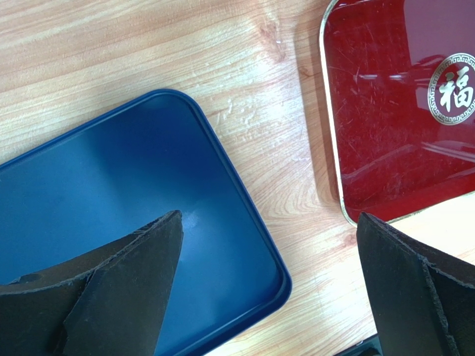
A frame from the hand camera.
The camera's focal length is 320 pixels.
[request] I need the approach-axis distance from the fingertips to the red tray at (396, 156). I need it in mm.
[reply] Moving straight along its axis, the tool tip reaches the level of the red tray at (396, 156) after 100 mm.
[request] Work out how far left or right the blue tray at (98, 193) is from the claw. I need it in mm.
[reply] The left/right displacement of the blue tray at (98, 193) relative to the tool tip is 109 mm to the left.
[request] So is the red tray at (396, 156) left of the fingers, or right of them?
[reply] To line up with the red tray at (396, 156), the gripper must shift right.
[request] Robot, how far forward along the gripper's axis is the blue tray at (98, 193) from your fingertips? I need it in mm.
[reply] Counting only the direction the gripper points, the blue tray at (98, 193) is ahead of the jaw tips by 41 mm.
